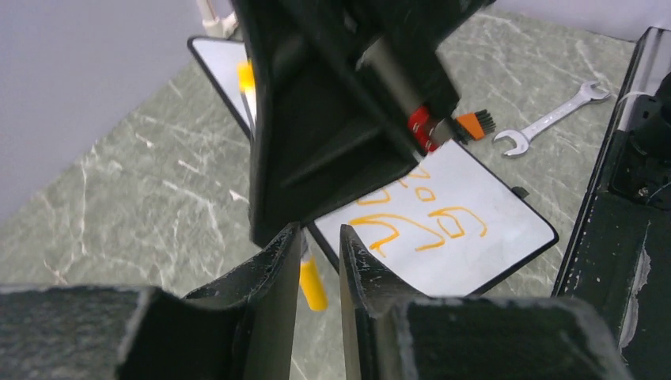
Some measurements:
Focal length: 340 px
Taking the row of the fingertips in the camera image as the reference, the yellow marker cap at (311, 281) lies below it.
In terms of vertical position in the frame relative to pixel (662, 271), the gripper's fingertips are further up.
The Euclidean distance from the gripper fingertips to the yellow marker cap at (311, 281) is 5.1 centimetres.
